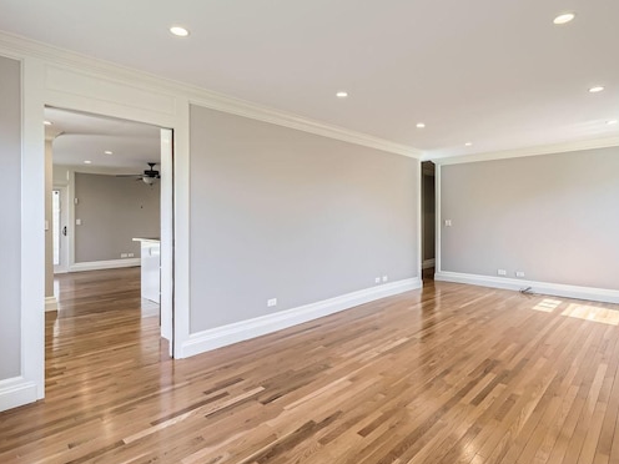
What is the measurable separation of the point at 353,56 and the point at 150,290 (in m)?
5.05

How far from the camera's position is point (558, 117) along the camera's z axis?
4.38 m

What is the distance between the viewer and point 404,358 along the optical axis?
355 cm

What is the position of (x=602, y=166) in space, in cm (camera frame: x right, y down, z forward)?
(473, -106, 552)

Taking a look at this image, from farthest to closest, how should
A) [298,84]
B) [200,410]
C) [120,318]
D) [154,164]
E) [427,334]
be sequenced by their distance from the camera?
[154,164]
[120,318]
[427,334]
[298,84]
[200,410]

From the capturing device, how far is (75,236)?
968cm

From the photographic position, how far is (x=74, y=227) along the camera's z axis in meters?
9.66

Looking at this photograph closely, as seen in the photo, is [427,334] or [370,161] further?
[370,161]

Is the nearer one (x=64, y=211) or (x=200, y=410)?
(x=200, y=410)

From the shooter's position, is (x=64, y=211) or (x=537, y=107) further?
(x=64, y=211)

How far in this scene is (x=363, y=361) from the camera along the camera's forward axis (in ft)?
11.5

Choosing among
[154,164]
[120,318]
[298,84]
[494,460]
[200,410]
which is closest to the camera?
[494,460]

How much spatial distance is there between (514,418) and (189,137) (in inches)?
144

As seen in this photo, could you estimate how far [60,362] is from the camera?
368cm

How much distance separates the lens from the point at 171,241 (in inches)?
146

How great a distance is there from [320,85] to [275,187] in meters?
1.42

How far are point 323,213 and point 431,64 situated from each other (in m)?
2.62

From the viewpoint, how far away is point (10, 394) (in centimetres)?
282

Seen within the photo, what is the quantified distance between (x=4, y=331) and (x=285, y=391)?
2.09 meters

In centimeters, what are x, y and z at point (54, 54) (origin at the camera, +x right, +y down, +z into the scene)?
(-192, -135, 289)

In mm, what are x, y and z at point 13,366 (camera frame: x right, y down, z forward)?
(-2154, 979, 2853)

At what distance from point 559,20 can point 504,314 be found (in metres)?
3.92

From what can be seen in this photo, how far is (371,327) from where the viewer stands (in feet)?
15.0
